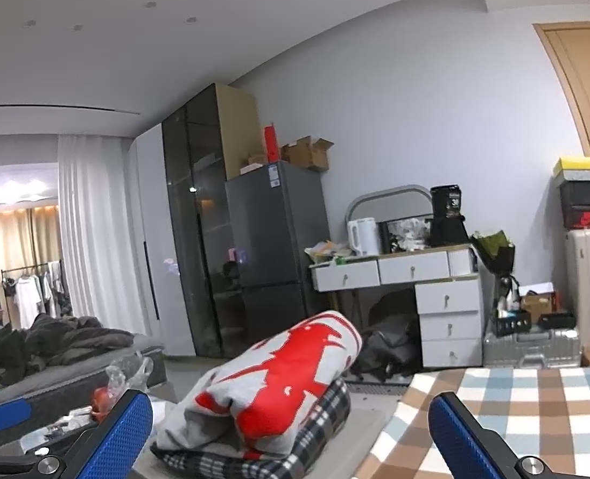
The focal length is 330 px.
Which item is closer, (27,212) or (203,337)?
(203,337)

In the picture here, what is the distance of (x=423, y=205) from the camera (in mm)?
1871

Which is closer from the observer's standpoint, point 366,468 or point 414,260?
point 366,468

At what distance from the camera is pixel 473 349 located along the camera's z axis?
137.2cm

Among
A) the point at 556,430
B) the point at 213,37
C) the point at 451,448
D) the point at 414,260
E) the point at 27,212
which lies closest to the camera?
the point at 451,448

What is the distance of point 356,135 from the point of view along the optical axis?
2.128 metres

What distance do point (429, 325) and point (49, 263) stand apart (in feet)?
13.501

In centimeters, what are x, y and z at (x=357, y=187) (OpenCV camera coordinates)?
(40.2, -34.1, 213.2)

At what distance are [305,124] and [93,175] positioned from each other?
203.4 centimetres

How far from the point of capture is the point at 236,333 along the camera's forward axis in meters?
2.252

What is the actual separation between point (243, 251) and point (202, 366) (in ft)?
3.156

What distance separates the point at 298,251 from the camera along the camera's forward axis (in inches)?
74.03

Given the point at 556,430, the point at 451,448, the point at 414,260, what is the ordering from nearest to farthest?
the point at 451,448
the point at 556,430
the point at 414,260

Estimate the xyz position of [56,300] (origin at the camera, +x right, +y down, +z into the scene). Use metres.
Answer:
(-2.862, 0.608, 3.226)

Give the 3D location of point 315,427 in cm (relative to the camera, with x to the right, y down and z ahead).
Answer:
(2.7, 23.0, 36.7)

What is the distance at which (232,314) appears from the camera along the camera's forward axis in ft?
7.426

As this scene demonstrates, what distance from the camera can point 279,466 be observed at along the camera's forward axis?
301 millimetres

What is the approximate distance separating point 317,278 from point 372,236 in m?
0.381

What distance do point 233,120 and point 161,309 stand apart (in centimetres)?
169.8

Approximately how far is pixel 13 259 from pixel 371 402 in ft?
13.808

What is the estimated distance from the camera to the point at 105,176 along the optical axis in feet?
9.379

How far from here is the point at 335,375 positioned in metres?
0.414

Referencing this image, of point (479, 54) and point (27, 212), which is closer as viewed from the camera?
point (479, 54)
